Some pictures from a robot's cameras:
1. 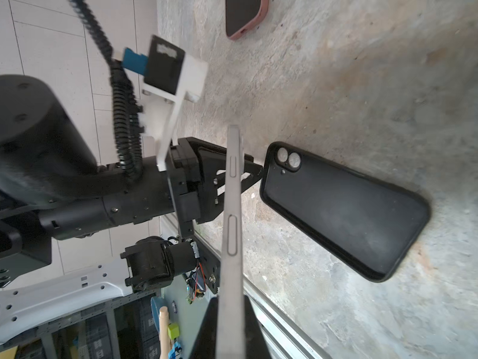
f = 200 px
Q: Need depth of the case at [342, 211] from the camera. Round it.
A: 8 in
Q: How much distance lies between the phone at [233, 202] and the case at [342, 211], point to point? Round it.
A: 6 in
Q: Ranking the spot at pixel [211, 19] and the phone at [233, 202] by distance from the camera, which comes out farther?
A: the spot at pixel [211, 19]
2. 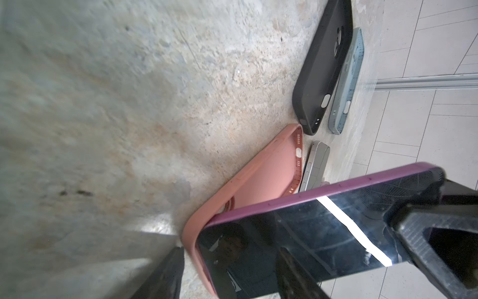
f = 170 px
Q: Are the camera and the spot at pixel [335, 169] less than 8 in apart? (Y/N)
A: N
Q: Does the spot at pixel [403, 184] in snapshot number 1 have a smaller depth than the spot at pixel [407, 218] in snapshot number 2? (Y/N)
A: N
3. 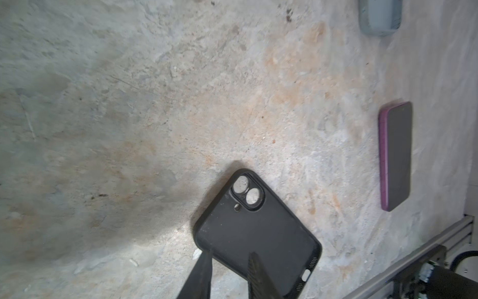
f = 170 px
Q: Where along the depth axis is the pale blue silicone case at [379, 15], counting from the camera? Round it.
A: 9 in
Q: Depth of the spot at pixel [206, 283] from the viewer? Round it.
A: 3 in
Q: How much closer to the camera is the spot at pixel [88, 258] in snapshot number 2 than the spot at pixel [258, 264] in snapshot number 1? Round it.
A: 9 in
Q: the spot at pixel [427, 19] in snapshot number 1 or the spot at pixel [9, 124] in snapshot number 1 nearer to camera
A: the spot at pixel [9, 124] in snapshot number 1
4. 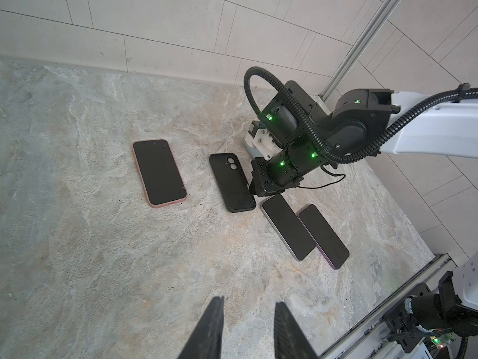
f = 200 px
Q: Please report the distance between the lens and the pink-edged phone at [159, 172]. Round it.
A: 16 in
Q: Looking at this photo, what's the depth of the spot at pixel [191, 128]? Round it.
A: 21 in
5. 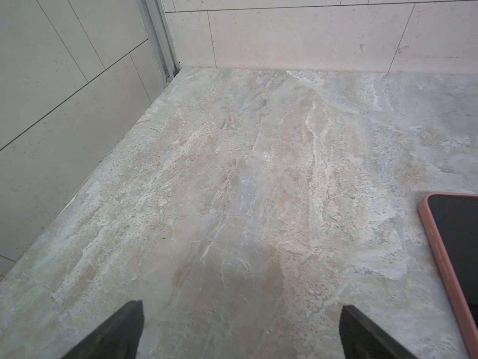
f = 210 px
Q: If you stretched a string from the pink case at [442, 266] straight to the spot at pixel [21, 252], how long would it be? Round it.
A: 16 in
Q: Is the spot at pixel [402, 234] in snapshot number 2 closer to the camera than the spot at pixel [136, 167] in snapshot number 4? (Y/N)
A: Y
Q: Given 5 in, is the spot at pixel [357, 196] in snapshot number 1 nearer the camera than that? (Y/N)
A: N
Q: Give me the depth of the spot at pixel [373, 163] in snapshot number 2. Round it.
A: 26 in
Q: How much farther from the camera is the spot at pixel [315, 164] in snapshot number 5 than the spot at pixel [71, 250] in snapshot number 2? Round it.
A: 6 in
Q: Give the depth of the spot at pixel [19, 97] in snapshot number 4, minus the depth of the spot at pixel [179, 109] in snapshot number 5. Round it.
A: 4 in
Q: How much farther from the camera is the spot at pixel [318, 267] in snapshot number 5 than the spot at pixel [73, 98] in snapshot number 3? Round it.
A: 2 in
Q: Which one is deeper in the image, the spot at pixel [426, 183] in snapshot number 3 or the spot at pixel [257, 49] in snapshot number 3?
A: the spot at pixel [426, 183] in snapshot number 3
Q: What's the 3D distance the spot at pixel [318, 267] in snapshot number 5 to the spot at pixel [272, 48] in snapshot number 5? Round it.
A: 14 in
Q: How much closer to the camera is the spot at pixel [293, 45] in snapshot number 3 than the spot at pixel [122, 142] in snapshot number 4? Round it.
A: 10 in
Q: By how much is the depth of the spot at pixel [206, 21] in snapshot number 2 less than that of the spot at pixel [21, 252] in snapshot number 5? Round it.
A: 6 in
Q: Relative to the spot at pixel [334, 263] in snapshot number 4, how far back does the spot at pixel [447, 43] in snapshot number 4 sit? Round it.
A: 6 in
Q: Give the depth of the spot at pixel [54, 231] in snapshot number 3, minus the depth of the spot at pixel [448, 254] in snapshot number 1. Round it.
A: -2 in
